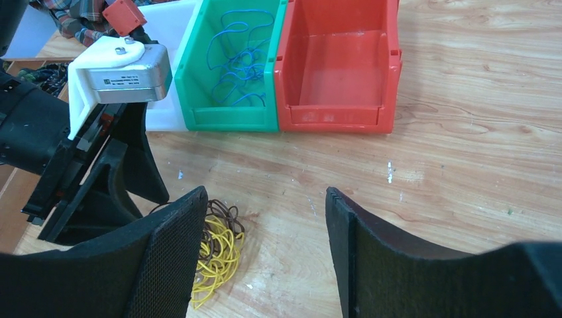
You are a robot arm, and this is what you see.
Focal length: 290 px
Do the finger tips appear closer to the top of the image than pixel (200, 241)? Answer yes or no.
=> Yes.
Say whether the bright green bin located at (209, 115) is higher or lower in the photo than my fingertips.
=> The bright green bin located at (209, 115) is higher in the photo.
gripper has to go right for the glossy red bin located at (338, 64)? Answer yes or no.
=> Yes.
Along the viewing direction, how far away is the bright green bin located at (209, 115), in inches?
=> The camera is 13.4 inches from the bright green bin located at (209, 115).
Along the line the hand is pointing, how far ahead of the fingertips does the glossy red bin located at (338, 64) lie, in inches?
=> That'd be 10.0 inches.
